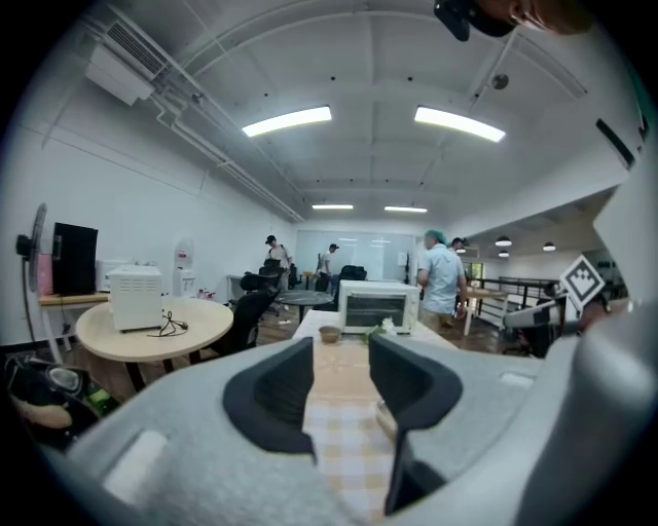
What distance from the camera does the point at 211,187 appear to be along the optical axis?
93.73 inches

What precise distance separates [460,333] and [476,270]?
9.532 ft

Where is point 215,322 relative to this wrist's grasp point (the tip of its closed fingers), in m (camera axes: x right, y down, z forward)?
(-0.697, 0.307, 0.615)

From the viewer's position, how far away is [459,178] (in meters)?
3.365

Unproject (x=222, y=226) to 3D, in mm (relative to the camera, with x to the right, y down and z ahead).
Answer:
(-2338, -688, 2770)

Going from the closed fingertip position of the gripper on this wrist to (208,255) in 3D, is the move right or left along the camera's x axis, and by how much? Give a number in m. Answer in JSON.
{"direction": "left", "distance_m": 2.429}

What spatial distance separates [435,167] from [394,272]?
3325mm

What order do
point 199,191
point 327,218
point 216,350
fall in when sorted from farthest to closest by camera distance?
1. point 327,218
2. point 199,191
3. point 216,350

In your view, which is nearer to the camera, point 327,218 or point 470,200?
point 470,200

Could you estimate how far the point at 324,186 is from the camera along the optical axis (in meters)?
4.621

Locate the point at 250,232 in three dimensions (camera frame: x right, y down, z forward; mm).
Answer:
(-2156, -685, 3619)

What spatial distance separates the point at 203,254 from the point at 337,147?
11.575 feet

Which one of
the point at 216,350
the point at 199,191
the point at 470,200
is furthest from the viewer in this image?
the point at 470,200

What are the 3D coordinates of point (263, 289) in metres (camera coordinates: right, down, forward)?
(-0.548, 0.228, 1.115)

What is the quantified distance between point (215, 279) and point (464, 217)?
6.600 meters

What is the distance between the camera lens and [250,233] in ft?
11.877

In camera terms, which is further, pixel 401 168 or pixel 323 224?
pixel 323 224

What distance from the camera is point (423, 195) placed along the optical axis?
4.477m

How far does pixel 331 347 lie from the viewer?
637 mm

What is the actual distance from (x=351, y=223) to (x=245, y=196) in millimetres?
3430

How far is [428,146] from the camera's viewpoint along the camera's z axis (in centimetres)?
257.0

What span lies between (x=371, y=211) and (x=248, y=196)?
392.1 centimetres

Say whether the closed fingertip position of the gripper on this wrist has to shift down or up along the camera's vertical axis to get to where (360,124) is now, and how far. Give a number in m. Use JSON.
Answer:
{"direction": "up", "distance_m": 2.565}

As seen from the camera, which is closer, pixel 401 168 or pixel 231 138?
pixel 231 138

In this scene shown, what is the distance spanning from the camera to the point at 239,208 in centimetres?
317.6

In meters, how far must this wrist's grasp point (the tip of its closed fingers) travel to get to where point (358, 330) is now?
0.728

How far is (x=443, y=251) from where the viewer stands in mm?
1317
